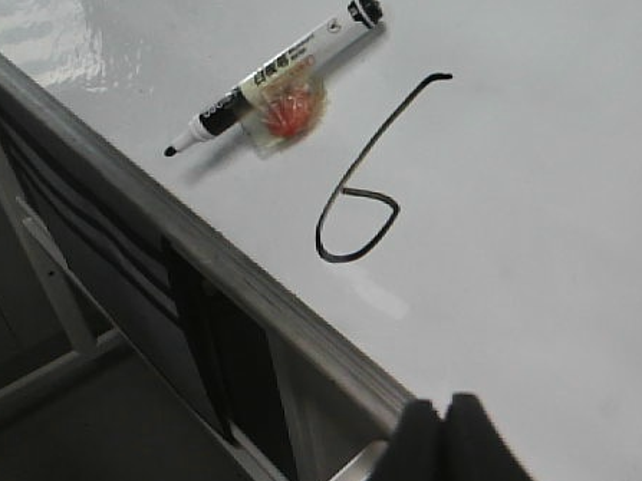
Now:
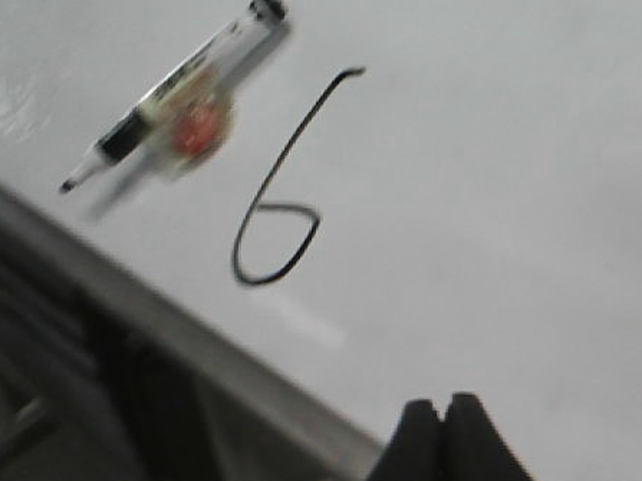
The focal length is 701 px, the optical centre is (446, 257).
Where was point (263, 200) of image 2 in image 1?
[347, 185]
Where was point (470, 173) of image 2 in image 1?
[540, 180]
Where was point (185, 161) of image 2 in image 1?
[279, 141]
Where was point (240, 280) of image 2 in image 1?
[321, 255]
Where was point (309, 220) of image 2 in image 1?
[389, 209]
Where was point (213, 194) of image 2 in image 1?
[301, 174]
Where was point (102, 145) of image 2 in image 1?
[203, 119]
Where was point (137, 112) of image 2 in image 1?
[237, 93]
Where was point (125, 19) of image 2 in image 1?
[232, 0]
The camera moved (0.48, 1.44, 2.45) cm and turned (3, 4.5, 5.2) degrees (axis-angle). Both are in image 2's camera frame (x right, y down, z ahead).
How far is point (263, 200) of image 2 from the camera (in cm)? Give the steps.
Match in image 1: (347, 185)
Lens distortion: small
Without the rotation = (347, 185) rotated by (-3, -4.5, -5.2) degrees = (286, 233)
Disparity in y = 233 - 200 = 33 px
Pixels from centre = 233 - 257 = -24 px
Depth = (focal length × move down - pixels from centre × move ahead) / disparity = (701 × 1.44 - (-24) × 2.45) / 33 = (1009.44 - (-58.8)) / 33 = 1068.24 / 33 = 32.4 cm
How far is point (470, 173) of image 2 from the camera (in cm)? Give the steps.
Match in image 1: (540, 180)
Lens distortion: small
Without the rotation = (540, 180) rotated by (-3, -4.5, -5.2) degrees = (479, 212)
Disparity in y = 212 - 173 = 39 px
Pixels from centre = 212 - 257 = -45 px
Depth = (focal length × move down - pixels from centre × move ahead) / disparity = (701 × 1.44 - (-45) × 2.45) / 39 = (1009.44 - (-110.25)) / 39 = 1119.69 / 39 = 28.7 cm
